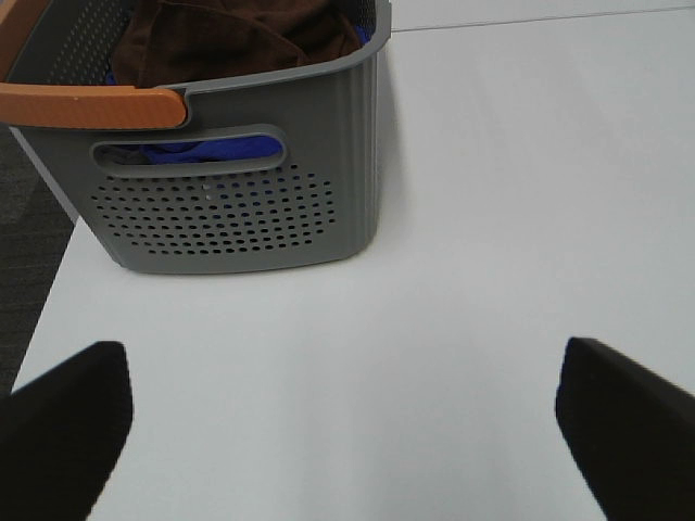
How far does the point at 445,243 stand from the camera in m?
0.459

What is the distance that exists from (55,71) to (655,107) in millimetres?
557

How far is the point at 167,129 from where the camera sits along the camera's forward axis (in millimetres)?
312

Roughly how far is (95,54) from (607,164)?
1.575ft

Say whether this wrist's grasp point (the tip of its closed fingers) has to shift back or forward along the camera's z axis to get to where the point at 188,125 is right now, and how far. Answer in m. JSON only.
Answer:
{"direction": "forward", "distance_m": 0.188}

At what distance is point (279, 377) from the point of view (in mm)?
390

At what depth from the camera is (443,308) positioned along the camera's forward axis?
1.367 feet

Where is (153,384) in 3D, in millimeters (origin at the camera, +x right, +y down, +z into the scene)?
(-139, 108, 393)

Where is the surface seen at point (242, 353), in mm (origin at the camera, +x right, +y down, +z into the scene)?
(-77, 88, 404)

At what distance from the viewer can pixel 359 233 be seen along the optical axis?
1.423 ft

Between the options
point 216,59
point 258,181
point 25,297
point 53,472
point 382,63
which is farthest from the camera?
point 25,297

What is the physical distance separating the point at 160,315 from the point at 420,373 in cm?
21.1

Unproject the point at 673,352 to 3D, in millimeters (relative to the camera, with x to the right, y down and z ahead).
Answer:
(230, 81, 379)

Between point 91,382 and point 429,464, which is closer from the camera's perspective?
point 91,382

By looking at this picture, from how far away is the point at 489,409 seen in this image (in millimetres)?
362

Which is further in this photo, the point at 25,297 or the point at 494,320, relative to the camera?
the point at 25,297

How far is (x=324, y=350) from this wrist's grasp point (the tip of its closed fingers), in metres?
0.286

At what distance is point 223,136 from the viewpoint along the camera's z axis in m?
0.316

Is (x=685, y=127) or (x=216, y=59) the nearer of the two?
(x=216, y=59)

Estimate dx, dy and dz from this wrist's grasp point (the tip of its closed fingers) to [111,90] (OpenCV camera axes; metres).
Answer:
(-0.127, -0.112, 0.174)

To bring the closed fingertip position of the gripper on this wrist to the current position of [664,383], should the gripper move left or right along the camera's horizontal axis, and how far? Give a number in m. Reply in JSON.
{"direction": "right", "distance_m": 0.057}

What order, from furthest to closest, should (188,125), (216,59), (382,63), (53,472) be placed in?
(382,63)
(216,59)
(188,125)
(53,472)

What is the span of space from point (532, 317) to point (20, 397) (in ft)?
1.223

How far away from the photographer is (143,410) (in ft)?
1.249

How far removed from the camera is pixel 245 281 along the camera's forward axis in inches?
17.64

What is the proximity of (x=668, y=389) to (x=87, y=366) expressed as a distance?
0.344 feet
